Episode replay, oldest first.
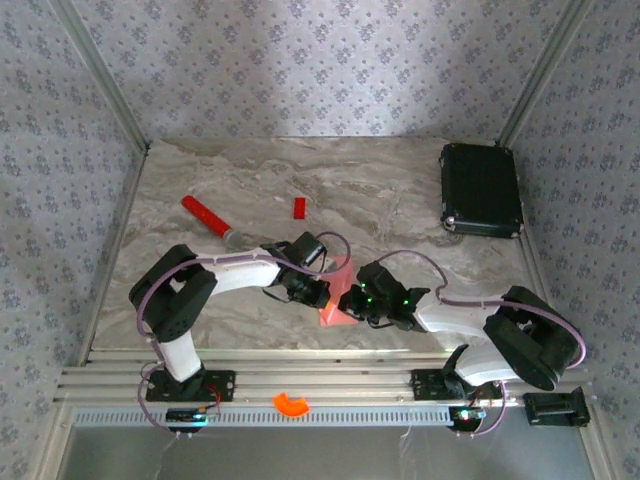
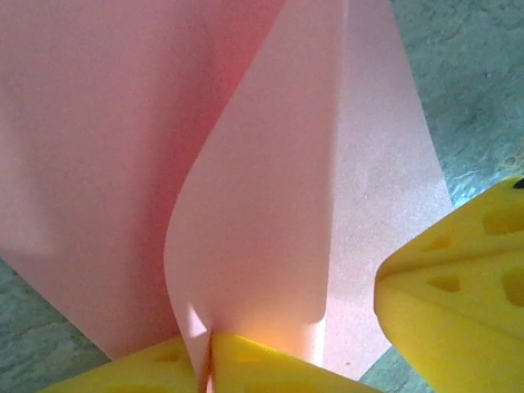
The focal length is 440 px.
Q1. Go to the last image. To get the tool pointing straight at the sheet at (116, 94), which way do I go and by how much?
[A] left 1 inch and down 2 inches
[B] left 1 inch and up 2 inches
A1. B

